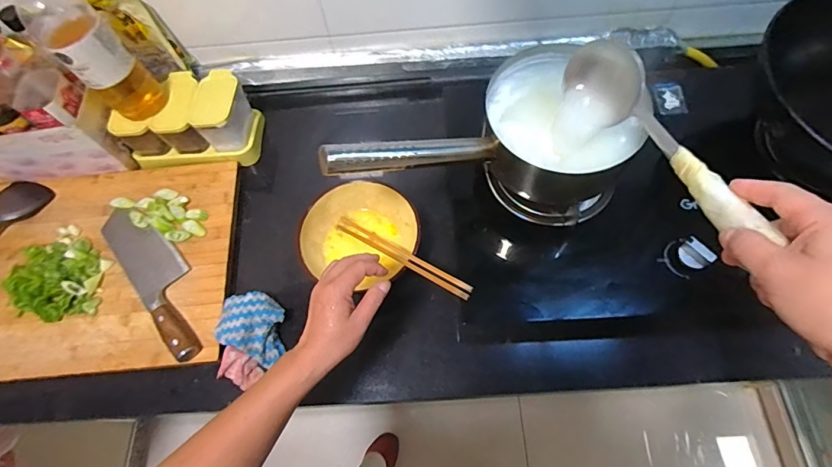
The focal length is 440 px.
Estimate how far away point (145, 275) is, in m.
0.66
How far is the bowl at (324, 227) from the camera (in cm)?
65.6
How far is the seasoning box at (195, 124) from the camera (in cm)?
75.0
